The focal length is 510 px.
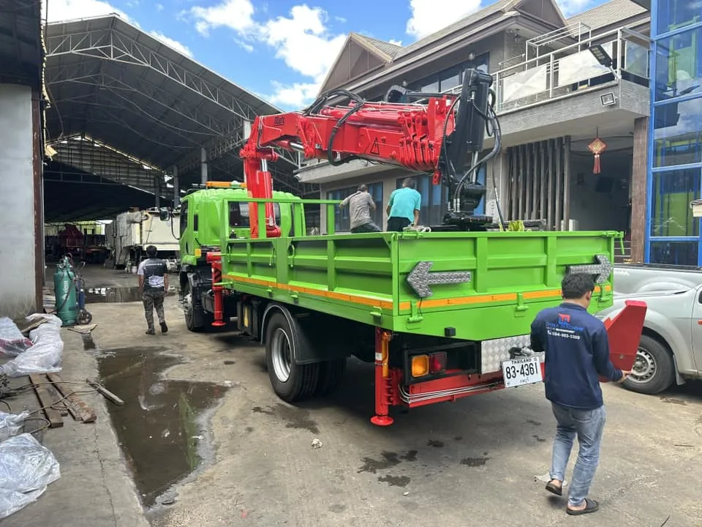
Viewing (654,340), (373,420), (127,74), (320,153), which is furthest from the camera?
(127,74)

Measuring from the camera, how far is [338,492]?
355 centimetres

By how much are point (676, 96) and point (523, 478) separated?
11381mm

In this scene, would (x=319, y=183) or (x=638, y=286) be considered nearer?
(x=638, y=286)

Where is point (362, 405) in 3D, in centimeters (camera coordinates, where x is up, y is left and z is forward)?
(-151, -12, 539)

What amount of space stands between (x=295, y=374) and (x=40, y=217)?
804cm

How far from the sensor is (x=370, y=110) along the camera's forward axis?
640 centimetres

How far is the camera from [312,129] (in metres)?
6.88

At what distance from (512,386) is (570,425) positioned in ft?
2.62

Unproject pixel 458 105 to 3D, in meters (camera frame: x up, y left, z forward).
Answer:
(1.68, -1.15, 5.41)

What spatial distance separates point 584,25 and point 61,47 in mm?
20740

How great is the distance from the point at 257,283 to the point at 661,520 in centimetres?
437

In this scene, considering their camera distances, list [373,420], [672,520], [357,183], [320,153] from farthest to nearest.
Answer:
[357,183] > [320,153] > [373,420] > [672,520]

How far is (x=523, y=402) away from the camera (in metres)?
5.48

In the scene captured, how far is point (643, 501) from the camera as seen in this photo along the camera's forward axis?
3393 mm

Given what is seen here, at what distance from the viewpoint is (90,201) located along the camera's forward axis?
5194cm

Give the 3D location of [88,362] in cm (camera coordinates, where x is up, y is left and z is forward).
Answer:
(-137, 364, 705)

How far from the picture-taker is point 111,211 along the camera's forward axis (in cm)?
5772

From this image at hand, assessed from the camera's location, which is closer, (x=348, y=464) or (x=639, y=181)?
(x=348, y=464)

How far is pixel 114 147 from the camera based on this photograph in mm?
40500

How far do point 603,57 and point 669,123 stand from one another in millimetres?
2140

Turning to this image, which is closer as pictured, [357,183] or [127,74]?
[357,183]

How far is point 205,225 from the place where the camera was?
9125 millimetres
